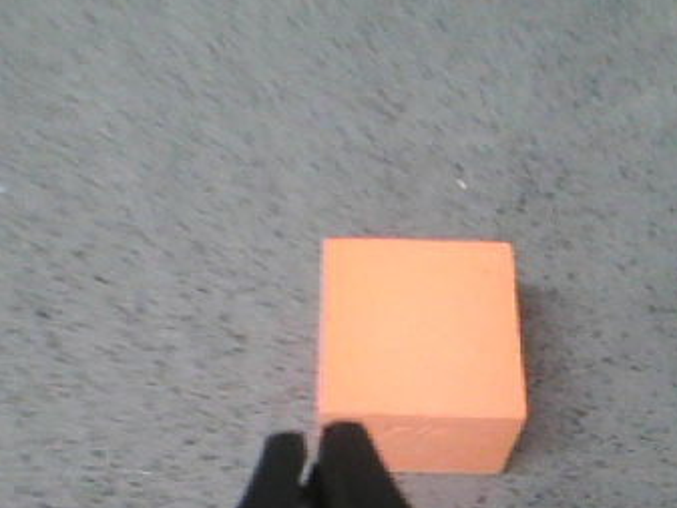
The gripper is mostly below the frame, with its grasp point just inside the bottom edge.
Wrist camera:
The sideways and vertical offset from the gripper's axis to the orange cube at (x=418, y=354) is 3cm to the right and 7cm down.
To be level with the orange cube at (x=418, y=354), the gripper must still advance 17cm.
